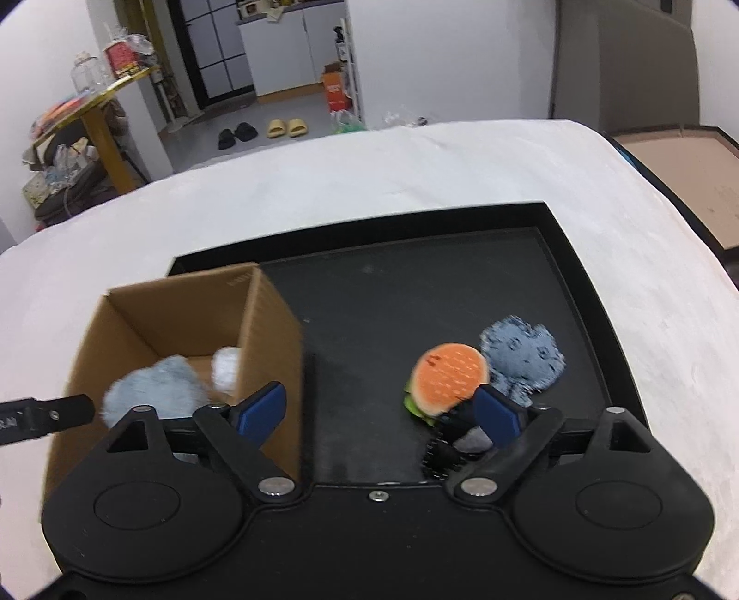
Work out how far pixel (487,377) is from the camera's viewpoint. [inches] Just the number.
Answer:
8.5
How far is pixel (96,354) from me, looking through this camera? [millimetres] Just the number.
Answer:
190
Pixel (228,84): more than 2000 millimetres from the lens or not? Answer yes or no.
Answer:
Yes.
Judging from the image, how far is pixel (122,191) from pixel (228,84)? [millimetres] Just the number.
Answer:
2191
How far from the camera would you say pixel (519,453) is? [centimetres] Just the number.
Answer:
7.2
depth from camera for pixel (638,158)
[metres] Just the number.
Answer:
0.415
